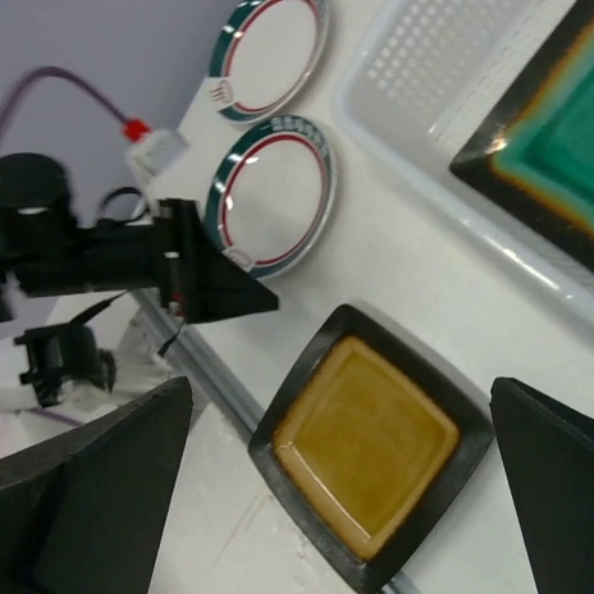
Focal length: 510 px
Sideways direction for the dark square plate at pixel (x=388, y=505) to reach alignment with the gripper, in image terms: left.
Toward the white perforated plastic bin at pixel (x=434, y=64), the dark square plate at pixel (x=388, y=505) must move in the image in this vertical direction: up.
The sideways direction that takes the gripper away from the white perforated plastic bin at pixel (x=434, y=64) is left.
